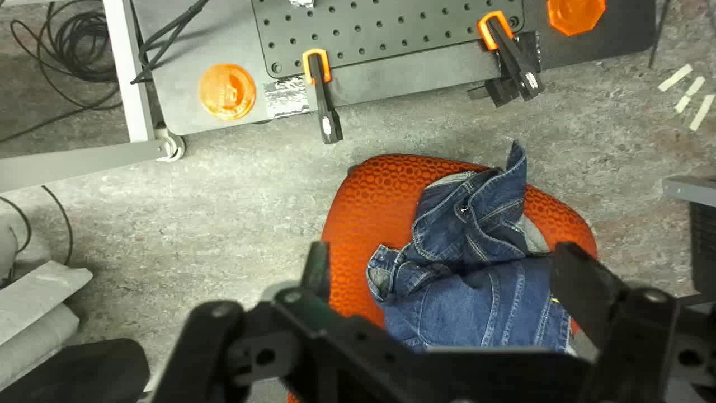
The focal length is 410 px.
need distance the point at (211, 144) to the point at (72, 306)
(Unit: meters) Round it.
0.7 m.
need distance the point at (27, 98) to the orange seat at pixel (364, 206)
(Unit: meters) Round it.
1.1 m.
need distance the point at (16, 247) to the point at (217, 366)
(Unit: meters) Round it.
1.5 m.
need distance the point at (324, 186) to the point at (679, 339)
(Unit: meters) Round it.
1.2 m.
